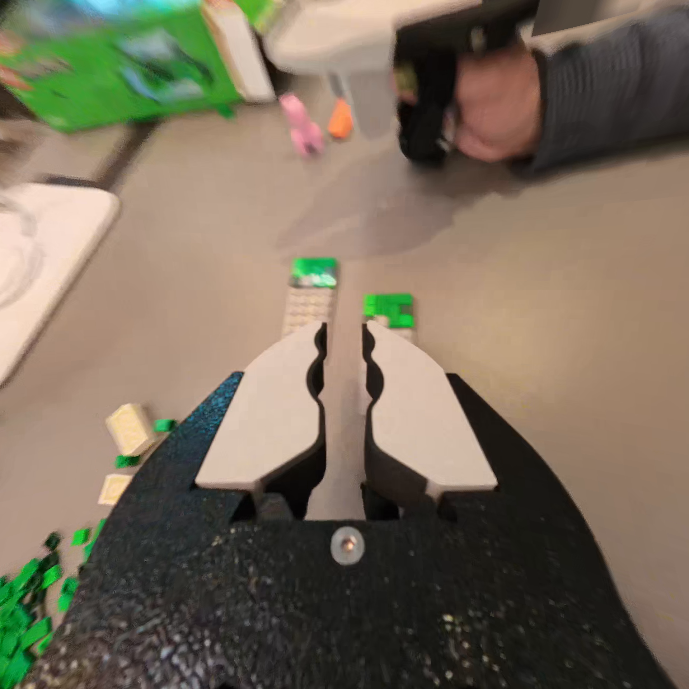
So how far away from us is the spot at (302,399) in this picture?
3.3 inches
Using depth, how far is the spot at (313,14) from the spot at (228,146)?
8.4 inches
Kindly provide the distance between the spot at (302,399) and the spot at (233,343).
5.8 inches
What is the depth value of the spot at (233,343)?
8.4 inches
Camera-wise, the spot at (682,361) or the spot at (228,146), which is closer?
the spot at (682,361)
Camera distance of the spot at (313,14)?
4.8 inches
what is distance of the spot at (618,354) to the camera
6.4 inches
